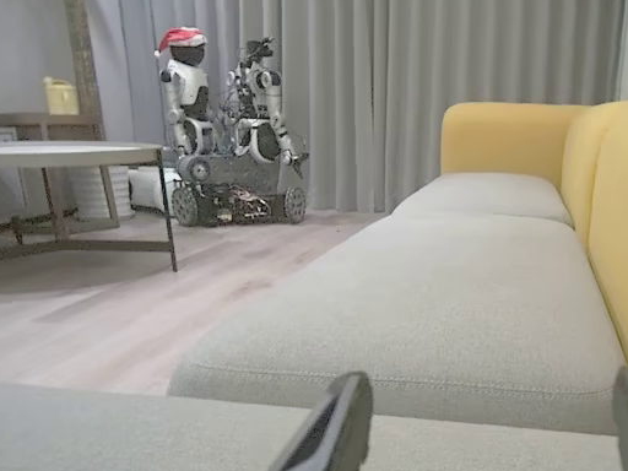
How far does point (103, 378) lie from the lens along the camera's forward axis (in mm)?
1575

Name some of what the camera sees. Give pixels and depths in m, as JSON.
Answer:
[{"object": "low table", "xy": [31, 156], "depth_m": 2.255}]

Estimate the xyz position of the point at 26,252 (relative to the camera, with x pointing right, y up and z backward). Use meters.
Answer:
(-1.122, -0.089, -2.830)

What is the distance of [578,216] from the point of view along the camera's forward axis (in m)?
1.70

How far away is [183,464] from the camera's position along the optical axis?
0.43m

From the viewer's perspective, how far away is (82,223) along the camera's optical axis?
11.659 ft

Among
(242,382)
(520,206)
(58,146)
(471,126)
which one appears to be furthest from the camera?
(471,126)

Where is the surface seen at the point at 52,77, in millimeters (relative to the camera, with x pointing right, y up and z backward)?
(-1301, 784, -3747)

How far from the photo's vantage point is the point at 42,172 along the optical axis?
3.12m

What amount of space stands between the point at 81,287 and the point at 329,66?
2195mm

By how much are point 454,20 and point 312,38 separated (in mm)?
861

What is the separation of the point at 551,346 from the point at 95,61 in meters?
3.79

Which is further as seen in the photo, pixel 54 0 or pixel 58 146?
pixel 54 0

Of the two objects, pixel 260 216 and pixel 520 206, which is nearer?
pixel 520 206

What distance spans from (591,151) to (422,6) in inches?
94.58

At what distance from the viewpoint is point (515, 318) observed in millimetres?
752

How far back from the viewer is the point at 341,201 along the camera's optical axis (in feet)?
13.42

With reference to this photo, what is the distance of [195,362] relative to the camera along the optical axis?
757 millimetres
